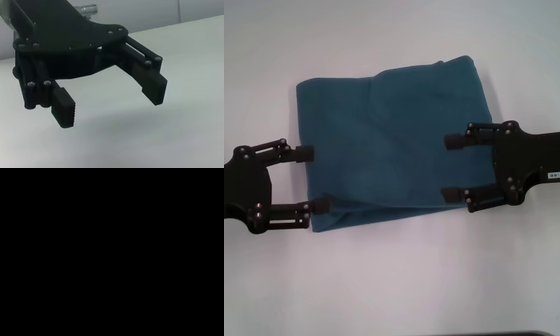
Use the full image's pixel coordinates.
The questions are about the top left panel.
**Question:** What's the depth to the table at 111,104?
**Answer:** ~24.1 inches.

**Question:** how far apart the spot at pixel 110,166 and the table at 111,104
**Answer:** ~5.5 inches.

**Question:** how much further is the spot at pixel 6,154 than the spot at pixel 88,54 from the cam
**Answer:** ~8.2 inches.

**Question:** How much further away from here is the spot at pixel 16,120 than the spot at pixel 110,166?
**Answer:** ~5.4 inches.

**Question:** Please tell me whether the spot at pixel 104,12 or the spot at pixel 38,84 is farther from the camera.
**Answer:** The spot at pixel 104,12.

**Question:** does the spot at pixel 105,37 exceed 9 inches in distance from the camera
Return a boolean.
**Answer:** True

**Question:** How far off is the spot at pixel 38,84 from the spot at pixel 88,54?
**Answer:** ~1.7 inches.

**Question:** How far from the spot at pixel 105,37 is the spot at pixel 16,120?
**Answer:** ~12.3 inches.

